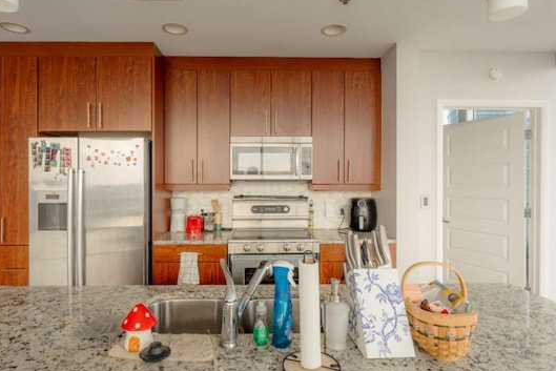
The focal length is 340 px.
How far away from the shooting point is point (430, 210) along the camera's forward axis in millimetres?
2981

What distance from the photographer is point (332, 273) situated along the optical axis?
111 inches

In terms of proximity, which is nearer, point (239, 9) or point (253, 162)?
point (239, 9)

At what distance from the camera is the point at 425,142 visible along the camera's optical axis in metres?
3.00

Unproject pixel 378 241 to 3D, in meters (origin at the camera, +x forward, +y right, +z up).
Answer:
(1.13, 0.33, -0.18)

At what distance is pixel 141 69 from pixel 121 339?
2.25 metres

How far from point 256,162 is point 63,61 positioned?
1.79 meters

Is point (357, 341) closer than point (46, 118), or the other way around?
point (357, 341)

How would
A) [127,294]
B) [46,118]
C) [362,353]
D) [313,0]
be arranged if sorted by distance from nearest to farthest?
[362,353] < [127,294] < [313,0] < [46,118]

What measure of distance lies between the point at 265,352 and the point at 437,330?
1.61ft

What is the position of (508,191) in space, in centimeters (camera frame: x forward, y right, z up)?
(323, 213, -6)

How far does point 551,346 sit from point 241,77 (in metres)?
2.72

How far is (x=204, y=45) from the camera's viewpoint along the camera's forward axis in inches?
109

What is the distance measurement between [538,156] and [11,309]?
385 cm

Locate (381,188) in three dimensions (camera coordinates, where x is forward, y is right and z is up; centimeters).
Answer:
(315, 94, -3)

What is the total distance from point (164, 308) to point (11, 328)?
1.74 ft

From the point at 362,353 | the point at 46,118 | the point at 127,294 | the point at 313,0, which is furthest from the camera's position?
the point at 46,118

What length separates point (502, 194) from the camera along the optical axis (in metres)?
3.27

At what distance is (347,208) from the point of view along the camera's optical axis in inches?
133

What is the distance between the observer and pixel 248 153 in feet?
9.96

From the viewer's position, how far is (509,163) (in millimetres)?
3231

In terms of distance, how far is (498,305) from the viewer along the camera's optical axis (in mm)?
1414

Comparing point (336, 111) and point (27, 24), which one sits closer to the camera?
point (27, 24)
